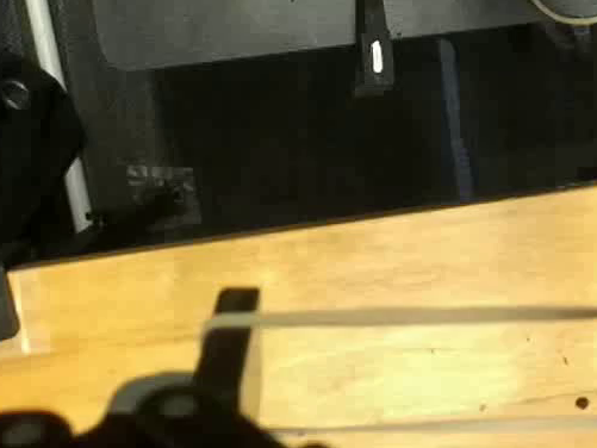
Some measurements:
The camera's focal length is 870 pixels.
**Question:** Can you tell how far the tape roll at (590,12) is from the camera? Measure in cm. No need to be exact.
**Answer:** 56 centimeters

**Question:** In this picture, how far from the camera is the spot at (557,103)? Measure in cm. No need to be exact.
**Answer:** 155 centimeters

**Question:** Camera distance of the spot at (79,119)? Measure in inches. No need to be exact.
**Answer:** 63 inches

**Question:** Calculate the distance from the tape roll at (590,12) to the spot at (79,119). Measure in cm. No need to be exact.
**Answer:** 119 centimeters

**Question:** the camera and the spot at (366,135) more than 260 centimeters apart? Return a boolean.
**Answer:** False

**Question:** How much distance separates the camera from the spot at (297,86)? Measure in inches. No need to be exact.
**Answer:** 61 inches

